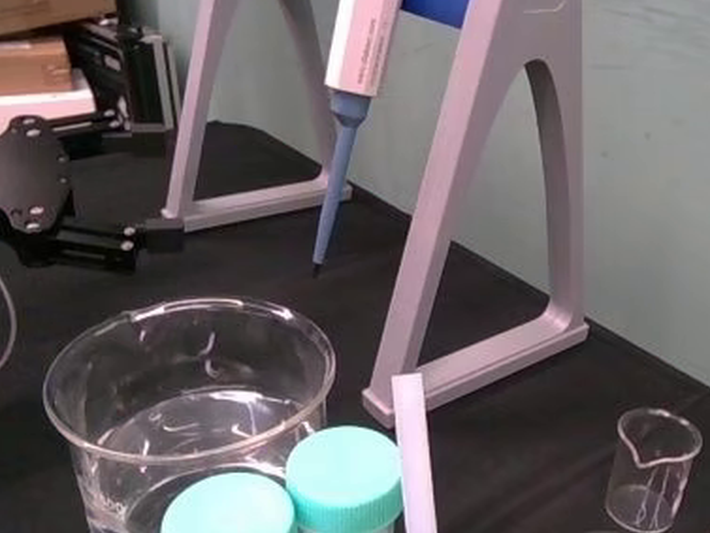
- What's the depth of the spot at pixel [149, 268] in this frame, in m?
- 0.566 meters, roughly.
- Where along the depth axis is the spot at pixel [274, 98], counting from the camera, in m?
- I'd say 1.410 meters.
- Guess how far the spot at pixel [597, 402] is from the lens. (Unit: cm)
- Roughly 42.6 centimeters from the viewpoint.
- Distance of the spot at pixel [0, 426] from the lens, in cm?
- 41.4 centimeters.
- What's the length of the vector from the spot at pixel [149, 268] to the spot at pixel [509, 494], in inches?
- Close to 12.7 inches.
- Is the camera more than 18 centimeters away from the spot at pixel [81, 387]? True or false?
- true
